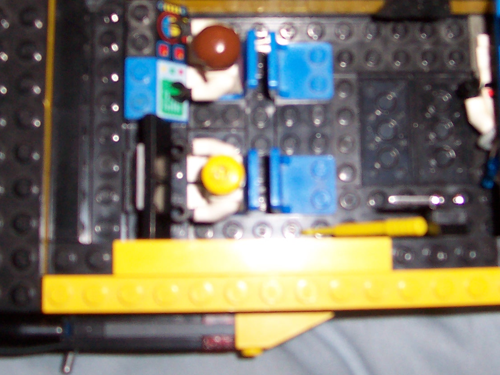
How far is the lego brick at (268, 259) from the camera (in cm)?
22.8
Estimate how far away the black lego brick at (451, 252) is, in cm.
23.9
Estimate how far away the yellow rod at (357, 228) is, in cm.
26.2
